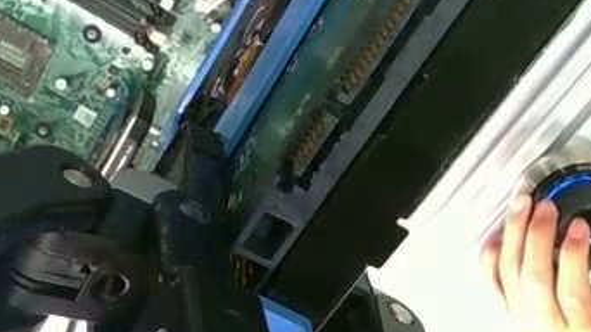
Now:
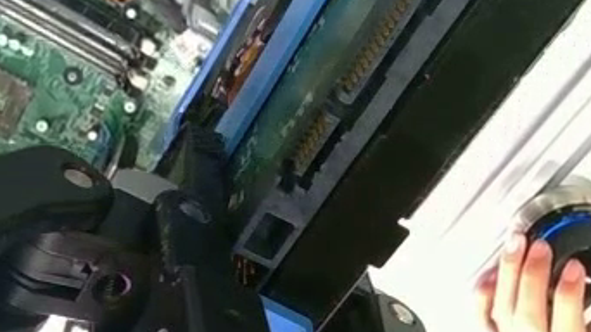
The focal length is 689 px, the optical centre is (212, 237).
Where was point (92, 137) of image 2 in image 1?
[110, 94]
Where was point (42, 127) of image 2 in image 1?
[61, 84]
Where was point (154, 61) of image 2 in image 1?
[172, 17]
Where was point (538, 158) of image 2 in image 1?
[541, 121]
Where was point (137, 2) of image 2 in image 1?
out of view
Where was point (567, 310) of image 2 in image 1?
[572, 267]
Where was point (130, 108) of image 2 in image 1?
[148, 65]
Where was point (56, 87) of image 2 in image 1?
[75, 45]
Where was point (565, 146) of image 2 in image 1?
[568, 109]
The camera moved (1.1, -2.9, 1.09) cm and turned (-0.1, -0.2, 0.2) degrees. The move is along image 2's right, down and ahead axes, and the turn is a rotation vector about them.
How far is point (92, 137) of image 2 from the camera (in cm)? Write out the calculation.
Match in image 1: (110, 94)
Lens distortion: small
With the camera's turn undone = (110, 94) rotated by (0.1, 0.2, -0.2) degrees = (112, 93)
Shift in y = 93 − 137 = -44 px
Pixels from centre = 93 − 237 = -144 px
Depth = (focal length × move down − pixels from centre × move ahead) / shift = (689 × (-2.9) − (-144) × 1.09) / (-44) = (-1998.1 − (-156.96)) / (-44) = -1841.14 / (-44) = 41.8 cm
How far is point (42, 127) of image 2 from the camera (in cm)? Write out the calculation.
Match in image 1: (61, 84)
Lens distortion: small
With the camera's turn undone = (61, 84) rotated by (0.1, 0.2, -0.2) degrees = (63, 83)
Shift in y = 83 − 127 = -44 px
Pixels from centre = 83 − 237 = -154 px
Depth = (focal length × move down − pixels from centre × move ahead) / shift = (689 × (-2.9) − (-154) × 1.09) / (-44) = (-1998.1 − (-167.86)) / (-44) = -1830.24 / (-44) = 41.6 cm
